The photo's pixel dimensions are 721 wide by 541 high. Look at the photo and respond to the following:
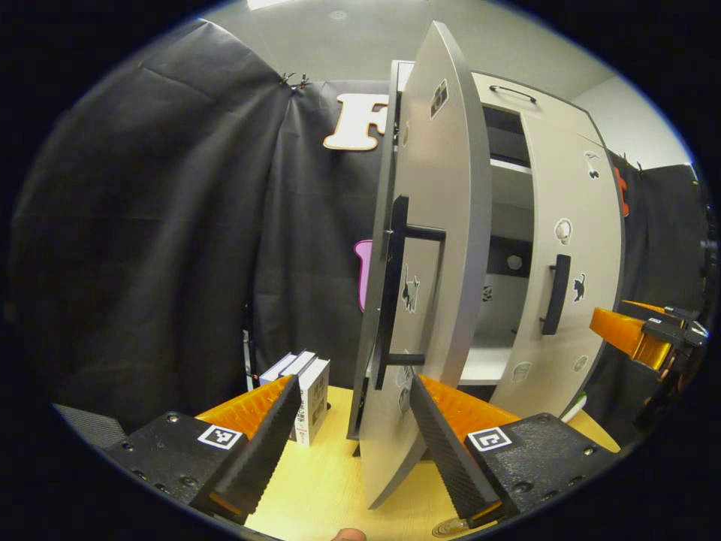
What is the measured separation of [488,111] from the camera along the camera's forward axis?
1.115 ft

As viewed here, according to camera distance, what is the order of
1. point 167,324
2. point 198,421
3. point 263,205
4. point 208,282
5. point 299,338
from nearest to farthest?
1. point 198,421
2. point 167,324
3. point 208,282
4. point 263,205
5. point 299,338

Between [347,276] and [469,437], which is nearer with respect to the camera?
[469,437]

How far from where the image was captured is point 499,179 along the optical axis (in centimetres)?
40.7

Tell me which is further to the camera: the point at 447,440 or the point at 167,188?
the point at 167,188

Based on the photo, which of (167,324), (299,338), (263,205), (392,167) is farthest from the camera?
(299,338)

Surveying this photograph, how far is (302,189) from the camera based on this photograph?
2.362 feet

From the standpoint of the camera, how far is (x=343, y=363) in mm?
766

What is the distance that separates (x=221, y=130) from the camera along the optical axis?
452 mm

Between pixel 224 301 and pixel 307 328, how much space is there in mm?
294

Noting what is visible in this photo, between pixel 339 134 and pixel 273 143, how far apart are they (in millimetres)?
225

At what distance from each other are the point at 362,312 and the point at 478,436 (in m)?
0.689

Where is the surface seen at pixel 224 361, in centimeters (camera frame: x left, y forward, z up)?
(40.0, 57.6, -30.2)

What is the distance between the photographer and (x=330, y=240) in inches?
28.69

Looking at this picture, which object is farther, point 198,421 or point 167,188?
point 167,188

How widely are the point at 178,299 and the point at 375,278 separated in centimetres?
44.3

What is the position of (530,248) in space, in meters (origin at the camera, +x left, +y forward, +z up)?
(-0.493, 0.569, 0.075)

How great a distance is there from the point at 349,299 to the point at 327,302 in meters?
0.073

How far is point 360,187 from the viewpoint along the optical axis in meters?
0.698

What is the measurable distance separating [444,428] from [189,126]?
69.2 centimetres

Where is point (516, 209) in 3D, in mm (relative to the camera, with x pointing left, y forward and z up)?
(-452, 572, 204)

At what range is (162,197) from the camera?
357mm

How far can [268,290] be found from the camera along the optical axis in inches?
28.02
